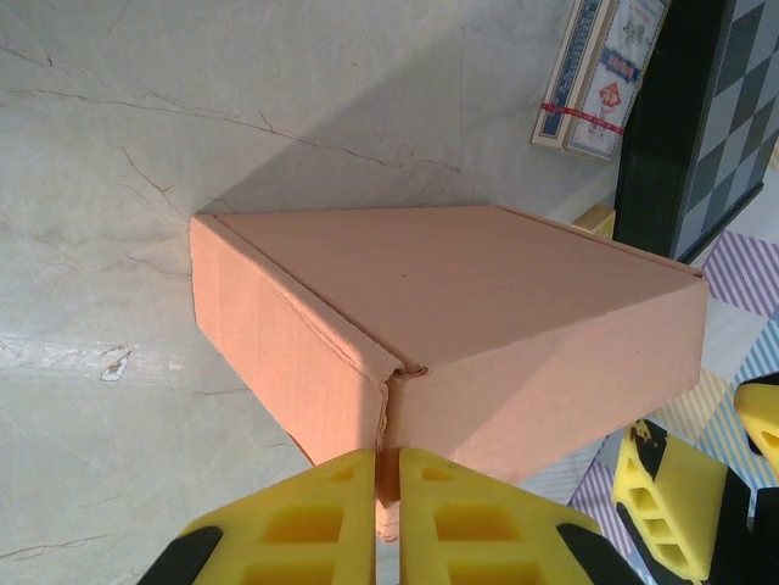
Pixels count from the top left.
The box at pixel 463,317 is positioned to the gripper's right.
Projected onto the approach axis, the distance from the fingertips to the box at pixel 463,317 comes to 32 millimetres.
